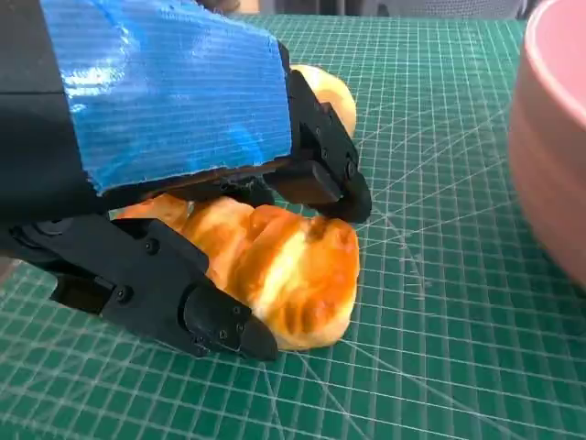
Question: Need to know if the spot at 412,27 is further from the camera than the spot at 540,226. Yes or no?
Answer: Yes

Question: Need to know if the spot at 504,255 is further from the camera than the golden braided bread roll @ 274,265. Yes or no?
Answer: Yes

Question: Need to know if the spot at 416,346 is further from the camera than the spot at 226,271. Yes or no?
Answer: Yes

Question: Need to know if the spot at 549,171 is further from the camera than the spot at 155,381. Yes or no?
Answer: No

